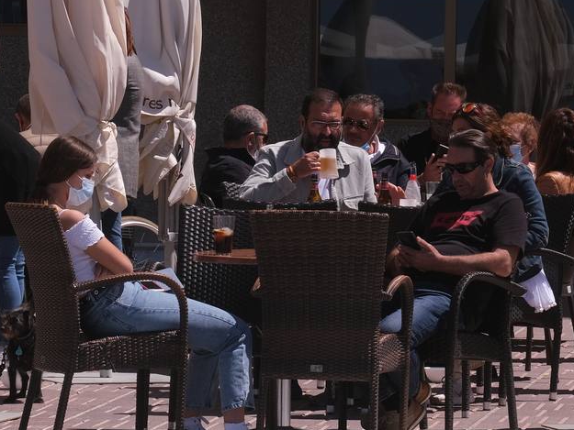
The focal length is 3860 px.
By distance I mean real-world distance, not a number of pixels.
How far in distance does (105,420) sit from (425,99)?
53.7 feet

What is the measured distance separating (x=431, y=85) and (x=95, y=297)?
18.1 meters

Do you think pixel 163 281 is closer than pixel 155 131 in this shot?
Yes

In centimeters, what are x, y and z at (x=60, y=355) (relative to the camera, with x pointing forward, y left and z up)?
(1464, 86, -53)

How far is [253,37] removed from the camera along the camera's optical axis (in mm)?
32604

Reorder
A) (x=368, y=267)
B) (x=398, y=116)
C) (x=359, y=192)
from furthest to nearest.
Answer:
(x=398, y=116) > (x=359, y=192) > (x=368, y=267)

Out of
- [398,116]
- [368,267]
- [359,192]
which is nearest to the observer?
[368,267]

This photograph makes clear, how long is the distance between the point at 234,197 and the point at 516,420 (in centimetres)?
438

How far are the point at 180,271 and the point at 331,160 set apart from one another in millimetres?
2164

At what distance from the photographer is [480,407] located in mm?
17482

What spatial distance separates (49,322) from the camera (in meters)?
14.7

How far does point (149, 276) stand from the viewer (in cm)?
1437

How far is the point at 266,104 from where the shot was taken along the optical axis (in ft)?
106

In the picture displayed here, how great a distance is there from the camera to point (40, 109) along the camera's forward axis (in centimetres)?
1899

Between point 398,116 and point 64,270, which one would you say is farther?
point 398,116

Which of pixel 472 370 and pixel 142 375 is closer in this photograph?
pixel 142 375

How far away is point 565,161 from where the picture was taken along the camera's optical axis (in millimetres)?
20929

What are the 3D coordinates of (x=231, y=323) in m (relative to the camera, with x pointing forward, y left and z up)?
(14.89, 0.21, -0.42)

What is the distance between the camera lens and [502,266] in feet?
51.0

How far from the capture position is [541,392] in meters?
18.3

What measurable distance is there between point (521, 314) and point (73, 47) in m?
2.61

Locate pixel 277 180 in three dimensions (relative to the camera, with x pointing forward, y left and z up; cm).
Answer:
(1879, 4, 17)

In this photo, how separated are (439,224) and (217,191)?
15.8ft
